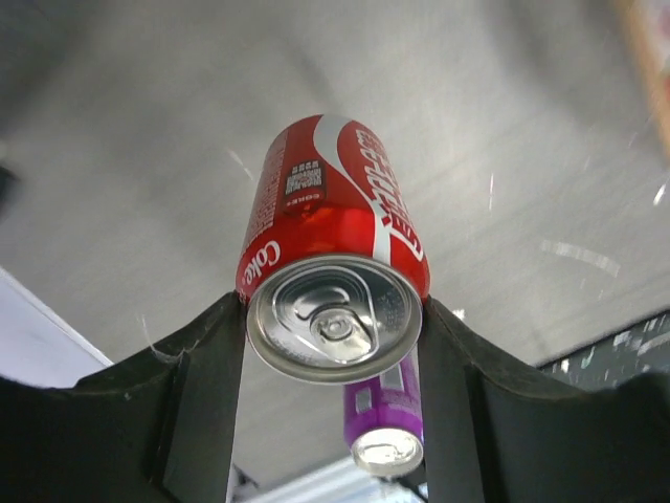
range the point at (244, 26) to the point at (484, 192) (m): 0.22
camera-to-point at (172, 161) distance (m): 0.33
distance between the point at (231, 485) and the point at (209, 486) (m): 0.50
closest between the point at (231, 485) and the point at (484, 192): point at (484, 192)
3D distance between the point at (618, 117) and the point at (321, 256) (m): 0.31
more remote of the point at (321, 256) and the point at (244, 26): point at (244, 26)
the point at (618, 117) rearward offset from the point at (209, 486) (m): 0.21
